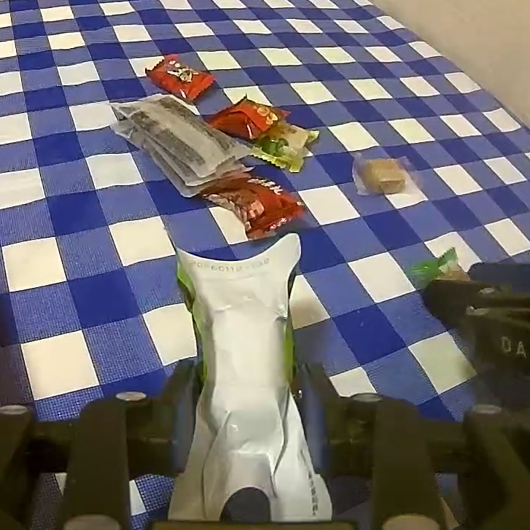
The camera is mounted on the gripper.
Question: Is the green-wrapped snack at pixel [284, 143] skinnier than 6 centimeters? Answer yes or no.
Answer: yes

Question: Using the green-wrapped snack as the origin, is the white snack packet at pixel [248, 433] up or down along the image's vertical axis?
Answer: down

Question: When the green-wrapped snack is the comparison point, does the white snack packet sit closer to the camera or farther from it?
Answer: closer

